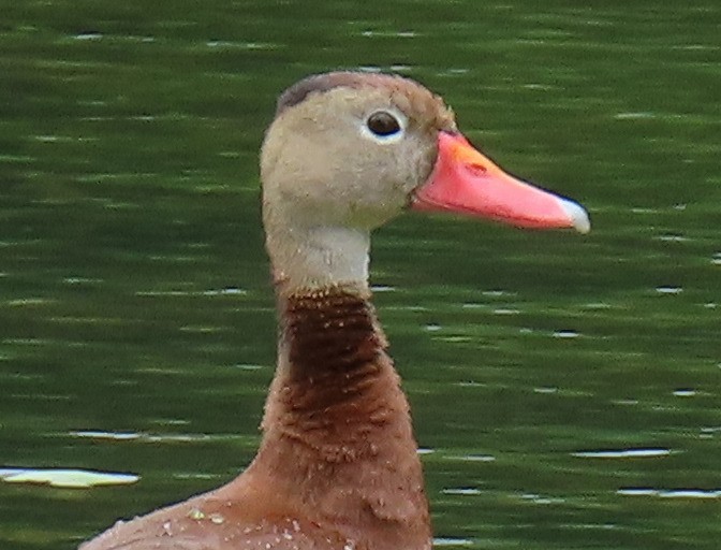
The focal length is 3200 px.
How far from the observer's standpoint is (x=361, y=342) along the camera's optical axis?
9070mm

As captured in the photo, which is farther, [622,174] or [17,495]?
[622,174]

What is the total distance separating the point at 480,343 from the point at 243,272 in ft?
5.22

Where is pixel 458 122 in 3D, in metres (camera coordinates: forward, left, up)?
(17.84, -0.55, 0.85)

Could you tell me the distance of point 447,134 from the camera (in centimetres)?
934

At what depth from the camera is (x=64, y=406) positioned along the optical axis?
13.0 m

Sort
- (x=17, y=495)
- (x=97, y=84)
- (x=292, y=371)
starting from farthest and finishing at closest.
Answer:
1. (x=97, y=84)
2. (x=17, y=495)
3. (x=292, y=371)

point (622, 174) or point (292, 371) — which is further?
point (622, 174)

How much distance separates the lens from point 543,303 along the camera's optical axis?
1441 cm

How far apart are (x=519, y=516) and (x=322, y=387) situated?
9.74ft

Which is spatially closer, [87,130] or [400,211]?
[400,211]

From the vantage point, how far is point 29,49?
19781mm

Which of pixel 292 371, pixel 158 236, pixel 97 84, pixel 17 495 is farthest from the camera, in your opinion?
pixel 97 84

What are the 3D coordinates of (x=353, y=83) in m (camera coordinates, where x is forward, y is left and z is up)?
(8.98, 0.02, 0.54)

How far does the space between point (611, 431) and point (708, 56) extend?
288 inches

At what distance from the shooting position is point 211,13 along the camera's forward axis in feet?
70.0

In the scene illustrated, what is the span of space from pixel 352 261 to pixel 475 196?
1.82ft

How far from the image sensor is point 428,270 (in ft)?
48.9

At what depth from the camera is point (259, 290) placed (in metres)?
14.6

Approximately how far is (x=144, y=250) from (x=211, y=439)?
2687 mm

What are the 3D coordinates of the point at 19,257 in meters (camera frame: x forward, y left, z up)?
(14.99, 1.59, 0.08)

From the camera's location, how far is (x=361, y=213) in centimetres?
904

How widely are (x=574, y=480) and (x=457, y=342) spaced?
66.9 inches
